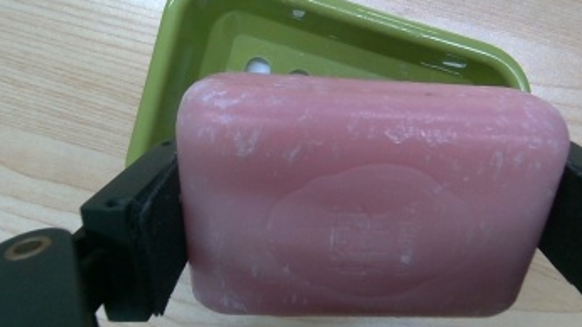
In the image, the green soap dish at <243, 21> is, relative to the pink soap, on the left.
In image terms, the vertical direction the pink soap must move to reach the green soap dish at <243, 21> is up.
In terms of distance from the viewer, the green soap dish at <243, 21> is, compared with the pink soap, farther.
